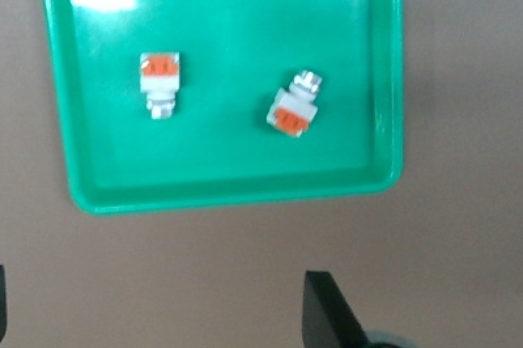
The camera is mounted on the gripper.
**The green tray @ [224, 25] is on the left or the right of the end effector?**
Right, no doubt.

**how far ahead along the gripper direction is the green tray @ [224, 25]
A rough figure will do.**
The green tray @ [224, 25]: 35 cm.

